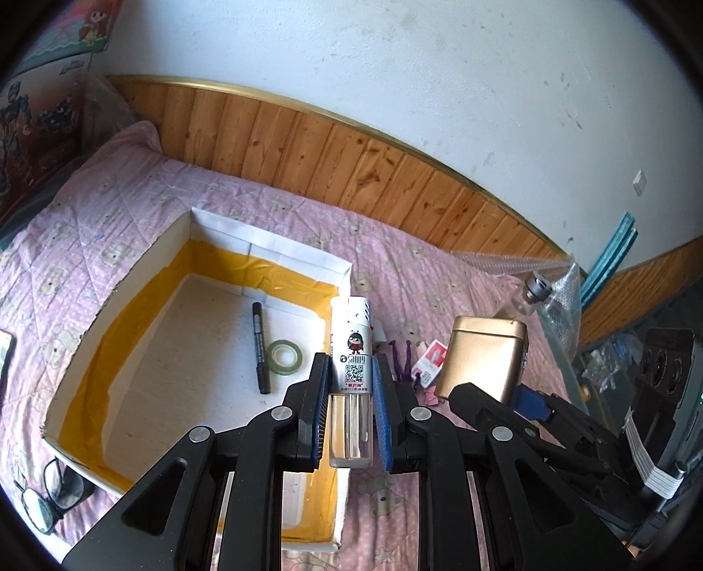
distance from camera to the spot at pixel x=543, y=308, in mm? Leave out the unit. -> 849
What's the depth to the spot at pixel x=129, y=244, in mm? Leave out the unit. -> 341
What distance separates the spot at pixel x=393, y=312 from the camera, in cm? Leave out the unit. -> 49.2
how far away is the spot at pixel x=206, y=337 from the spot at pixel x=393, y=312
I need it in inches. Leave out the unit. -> 12.6
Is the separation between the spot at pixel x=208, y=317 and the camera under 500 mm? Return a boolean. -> true
